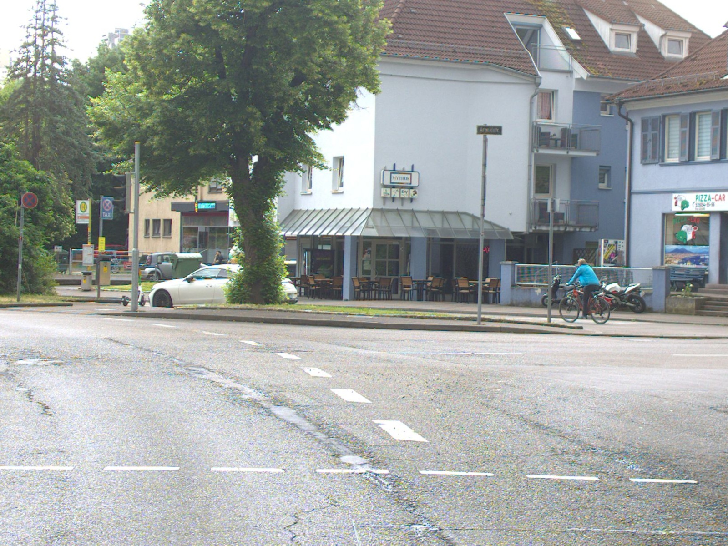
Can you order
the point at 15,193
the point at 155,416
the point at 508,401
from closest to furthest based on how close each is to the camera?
the point at 155,416, the point at 508,401, the point at 15,193

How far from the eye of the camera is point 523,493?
386 inches

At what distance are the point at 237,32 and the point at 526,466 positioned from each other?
23104mm

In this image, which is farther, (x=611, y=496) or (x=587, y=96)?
(x=587, y=96)

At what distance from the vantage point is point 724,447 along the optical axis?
42.7 feet

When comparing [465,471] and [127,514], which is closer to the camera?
[127,514]

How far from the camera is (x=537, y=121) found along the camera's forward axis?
58.3 m

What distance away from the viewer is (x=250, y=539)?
319 inches

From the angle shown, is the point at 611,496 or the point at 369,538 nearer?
the point at 369,538

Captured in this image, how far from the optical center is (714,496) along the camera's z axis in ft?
33.0

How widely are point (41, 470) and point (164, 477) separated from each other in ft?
2.94

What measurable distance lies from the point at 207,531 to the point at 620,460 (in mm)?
4482

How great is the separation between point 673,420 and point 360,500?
6.50 meters

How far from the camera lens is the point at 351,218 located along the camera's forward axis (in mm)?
58386

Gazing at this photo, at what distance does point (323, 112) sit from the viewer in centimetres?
3857

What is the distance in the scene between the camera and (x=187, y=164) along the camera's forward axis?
38203 millimetres

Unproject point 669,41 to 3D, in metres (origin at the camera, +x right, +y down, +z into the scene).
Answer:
(12.42, -9.36, 63.51)

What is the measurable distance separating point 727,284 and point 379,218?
41.8ft

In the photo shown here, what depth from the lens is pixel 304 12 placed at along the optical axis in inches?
1446

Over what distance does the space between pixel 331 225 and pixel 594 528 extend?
4994 centimetres

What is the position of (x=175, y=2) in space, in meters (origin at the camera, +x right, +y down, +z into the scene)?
(-4.27, -6.09, 35.35)

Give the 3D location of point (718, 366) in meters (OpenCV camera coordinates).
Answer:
(5.49, 1.44, 24.19)

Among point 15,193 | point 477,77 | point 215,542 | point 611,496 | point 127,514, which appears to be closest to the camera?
point 215,542
